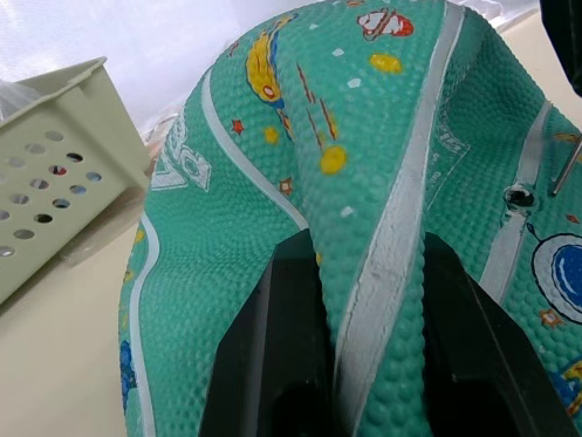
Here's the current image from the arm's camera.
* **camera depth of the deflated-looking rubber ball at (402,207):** 2.7 inches
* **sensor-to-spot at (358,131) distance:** 3.0 inches
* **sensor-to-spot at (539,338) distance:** 3.5 inches
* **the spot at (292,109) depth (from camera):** 3.5 inches
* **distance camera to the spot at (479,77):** 4.7 inches
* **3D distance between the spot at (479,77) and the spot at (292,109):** 2.4 inches
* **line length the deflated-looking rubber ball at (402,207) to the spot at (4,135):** 13.7 inches
